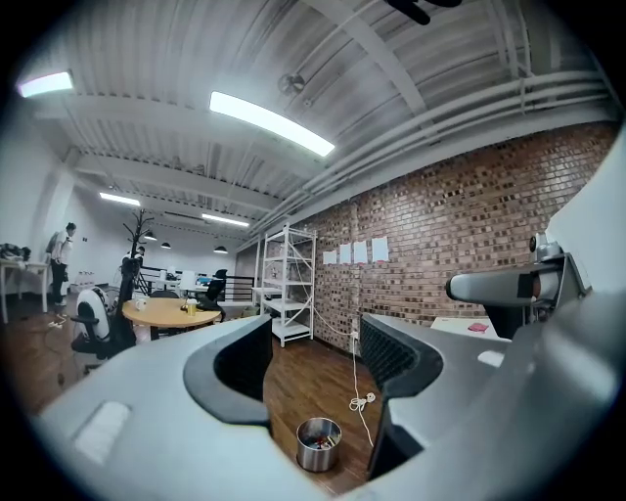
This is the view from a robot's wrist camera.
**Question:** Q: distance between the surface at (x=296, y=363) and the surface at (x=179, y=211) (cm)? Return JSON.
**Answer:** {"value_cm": 534.3}

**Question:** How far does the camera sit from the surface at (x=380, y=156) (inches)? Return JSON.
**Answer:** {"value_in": 58.6}

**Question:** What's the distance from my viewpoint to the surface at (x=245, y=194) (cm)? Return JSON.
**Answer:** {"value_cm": 305.1}

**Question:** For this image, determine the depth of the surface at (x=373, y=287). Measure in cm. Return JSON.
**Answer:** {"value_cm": 170.0}

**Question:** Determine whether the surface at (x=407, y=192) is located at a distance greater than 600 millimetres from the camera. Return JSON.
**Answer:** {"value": true}

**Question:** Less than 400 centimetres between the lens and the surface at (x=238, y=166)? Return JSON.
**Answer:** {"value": true}

